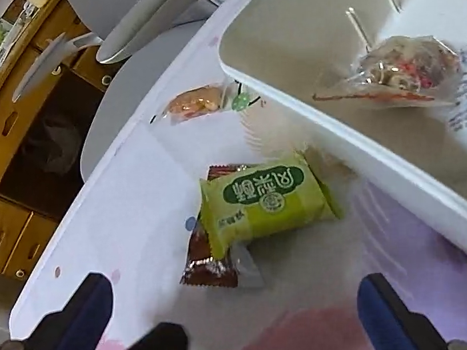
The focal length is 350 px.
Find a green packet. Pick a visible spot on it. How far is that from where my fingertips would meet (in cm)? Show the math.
Where the fingertips would meet: pixel (237, 277), depth ≈ 12.9 cm
Green packet: pixel (256, 201), depth ≈ 18.2 cm
Forward = object depth − fingertip depth = 18.2 − 12.9 = 5.3 cm
Right of the fingertips ≈ 1.0 cm
Down from the fingertips ≈ -2.6 cm
Distance = √(forward² + right² + down²) = √(5.3² + 1.0² + (-2.6)²) = 6.0 cm
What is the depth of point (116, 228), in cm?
30.1
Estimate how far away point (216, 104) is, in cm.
27.1
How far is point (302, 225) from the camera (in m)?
0.195
